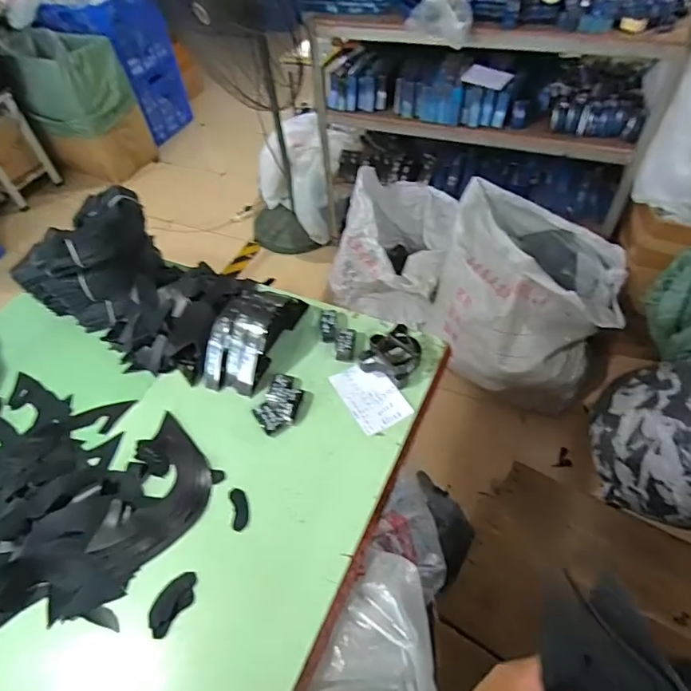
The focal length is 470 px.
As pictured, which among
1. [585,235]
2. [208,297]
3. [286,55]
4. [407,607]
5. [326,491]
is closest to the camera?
[407,607]

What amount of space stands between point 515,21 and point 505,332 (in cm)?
85.9

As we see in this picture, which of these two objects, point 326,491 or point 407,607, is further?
point 326,491

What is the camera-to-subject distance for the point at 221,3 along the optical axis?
1622 millimetres

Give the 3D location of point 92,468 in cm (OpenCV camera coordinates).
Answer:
(-45.9, 22.3, 85.4)

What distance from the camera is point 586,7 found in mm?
1200

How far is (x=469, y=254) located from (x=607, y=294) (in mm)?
445

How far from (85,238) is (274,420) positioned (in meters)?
0.54

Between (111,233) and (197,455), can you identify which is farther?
(111,233)

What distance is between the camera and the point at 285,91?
75.38 inches

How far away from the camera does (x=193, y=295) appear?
100.8 cm

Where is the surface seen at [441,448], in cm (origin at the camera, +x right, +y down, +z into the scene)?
(33.1, 35.6, 162.5)

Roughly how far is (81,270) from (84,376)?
22.6 cm

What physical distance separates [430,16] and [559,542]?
151.6 cm

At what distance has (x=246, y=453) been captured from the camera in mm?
850

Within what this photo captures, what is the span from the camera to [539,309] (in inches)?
60.52

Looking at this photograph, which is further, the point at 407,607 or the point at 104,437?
the point at 104,437

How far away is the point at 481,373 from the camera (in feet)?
5.22

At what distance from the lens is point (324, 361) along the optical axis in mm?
966

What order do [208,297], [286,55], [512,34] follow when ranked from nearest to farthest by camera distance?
[208,297] < [512,34] < [286,55]

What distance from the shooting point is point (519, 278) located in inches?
56.06

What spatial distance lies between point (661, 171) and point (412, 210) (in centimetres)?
79.8

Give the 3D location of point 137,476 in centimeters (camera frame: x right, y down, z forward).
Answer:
(-36.7, 23.2, 83.3)
